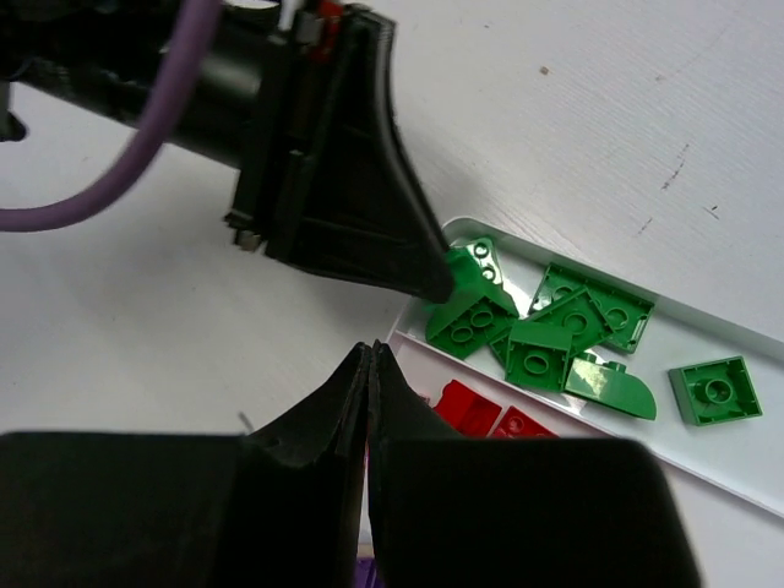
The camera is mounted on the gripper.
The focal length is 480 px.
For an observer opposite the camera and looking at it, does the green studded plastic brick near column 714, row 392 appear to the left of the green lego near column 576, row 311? yes
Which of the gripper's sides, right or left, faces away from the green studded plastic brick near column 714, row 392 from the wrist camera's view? left
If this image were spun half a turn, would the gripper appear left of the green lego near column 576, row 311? no
